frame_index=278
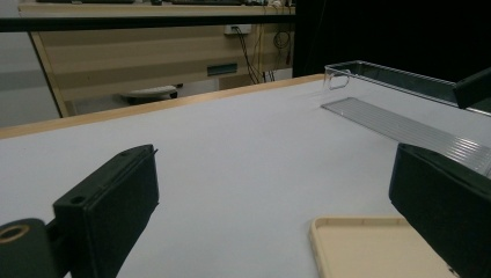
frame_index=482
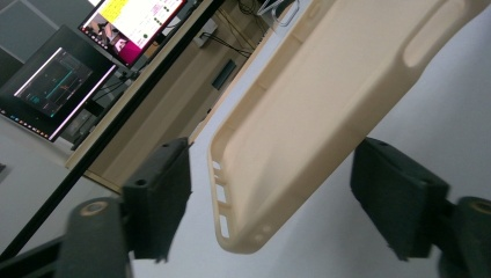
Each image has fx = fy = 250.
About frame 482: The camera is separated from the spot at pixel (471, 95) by 14 centimetres.
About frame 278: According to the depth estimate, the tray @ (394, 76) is 42 centimetres from the camera.
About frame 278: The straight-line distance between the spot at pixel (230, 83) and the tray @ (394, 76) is 149 centimetres.
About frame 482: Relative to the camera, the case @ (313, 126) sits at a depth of 10 centimetres.
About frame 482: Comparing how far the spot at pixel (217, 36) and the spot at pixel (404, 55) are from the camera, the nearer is the spot at pixel (404, 55).
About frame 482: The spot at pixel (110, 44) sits 160 centimetres from the camera.
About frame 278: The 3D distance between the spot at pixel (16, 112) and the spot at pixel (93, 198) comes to 151 centimetres.
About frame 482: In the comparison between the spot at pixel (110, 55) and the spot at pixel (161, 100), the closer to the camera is the spot at pixel (161, 100).
